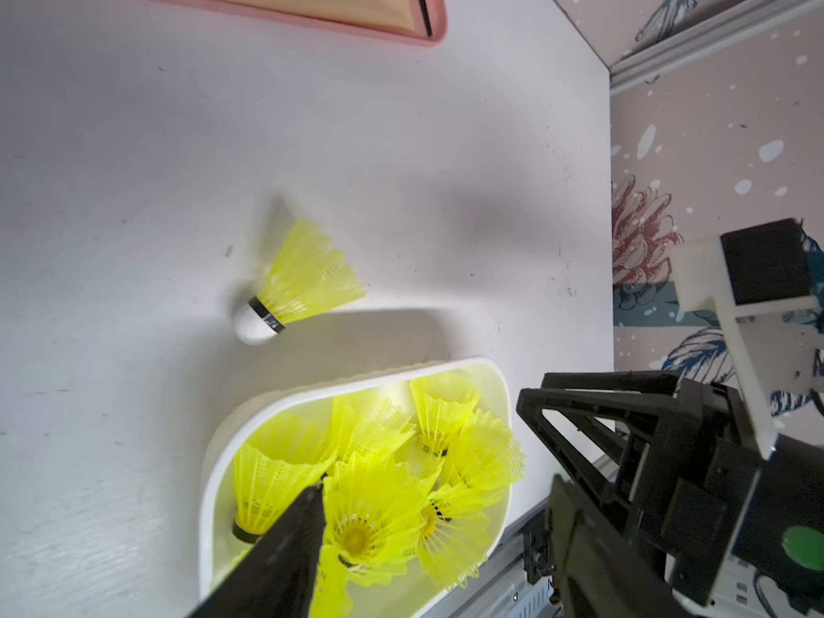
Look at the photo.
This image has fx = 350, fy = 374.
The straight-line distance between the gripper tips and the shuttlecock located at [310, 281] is 164 millimeters.
